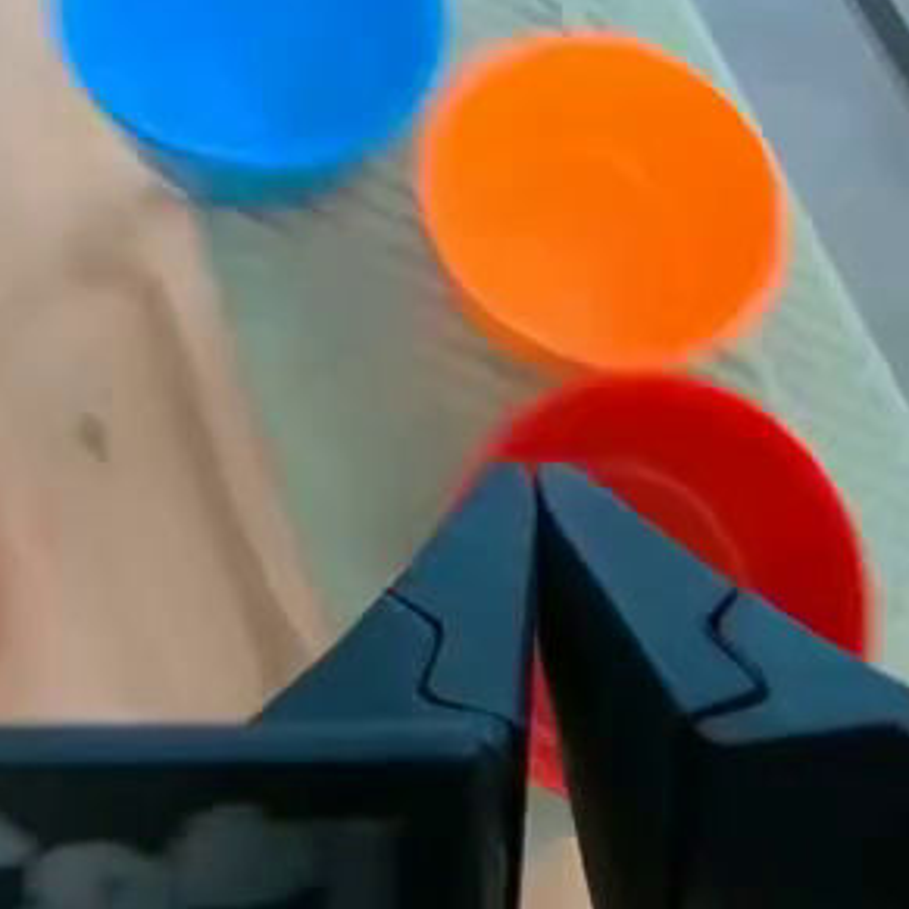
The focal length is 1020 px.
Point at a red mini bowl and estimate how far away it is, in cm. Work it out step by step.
Pixel: (666, 438)
Endpoints: (550, 394), (864, 561)
Span in pixels = √((864 - 550)² + (561 - 394)²) = 356 px
Real span ≈ 10.0 cm
Distance = focal length · real span / span in pixels = 1020 · 10.0 / 356 = 28.7 cm
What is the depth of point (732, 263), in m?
0.34
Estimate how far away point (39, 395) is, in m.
0.45
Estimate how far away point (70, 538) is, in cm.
42.7
